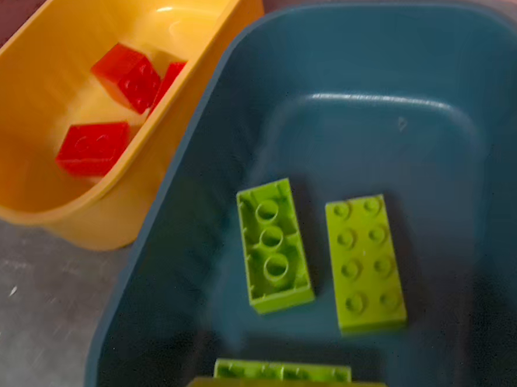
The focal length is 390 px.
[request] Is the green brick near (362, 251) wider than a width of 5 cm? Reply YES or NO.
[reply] NO
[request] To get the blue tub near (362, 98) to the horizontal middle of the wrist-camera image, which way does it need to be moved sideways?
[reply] left
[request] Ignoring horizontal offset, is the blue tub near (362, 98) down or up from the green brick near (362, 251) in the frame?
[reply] up
